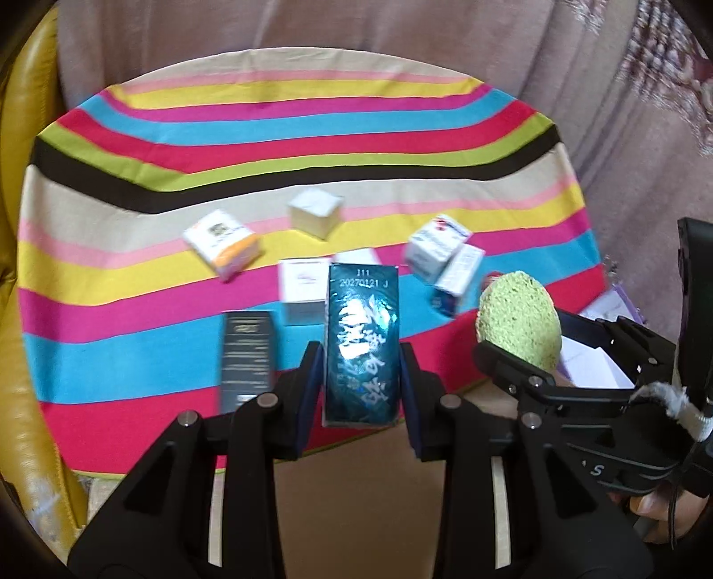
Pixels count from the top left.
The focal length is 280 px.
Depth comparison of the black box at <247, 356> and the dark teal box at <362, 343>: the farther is the black box.
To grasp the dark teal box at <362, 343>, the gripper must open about 2.9cm.
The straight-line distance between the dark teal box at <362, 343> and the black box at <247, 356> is 10.1cm.
